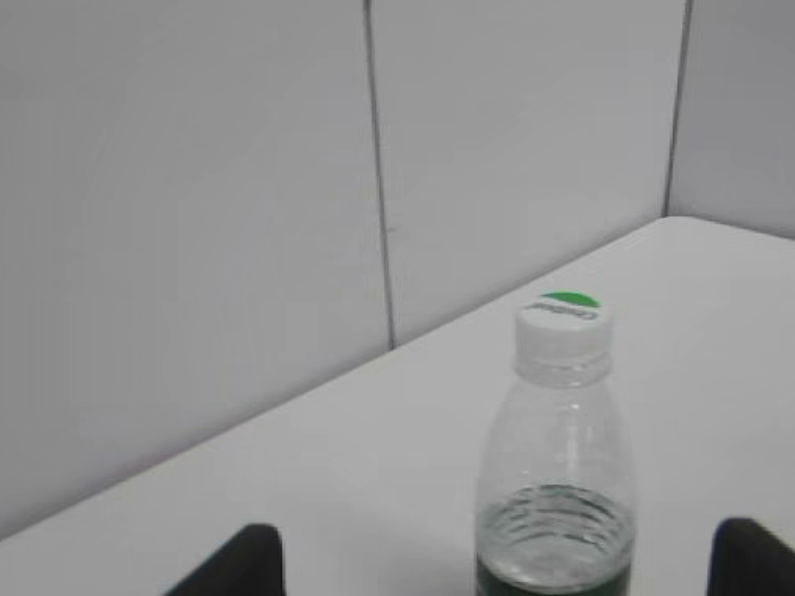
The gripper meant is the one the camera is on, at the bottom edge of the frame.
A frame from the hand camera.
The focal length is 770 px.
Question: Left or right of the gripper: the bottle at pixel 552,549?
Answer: right

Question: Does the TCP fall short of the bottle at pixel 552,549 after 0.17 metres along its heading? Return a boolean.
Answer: False

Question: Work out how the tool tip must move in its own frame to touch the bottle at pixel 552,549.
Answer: Right: 0.022 metres, down: 0.086 metres and forward: 0.128 metres

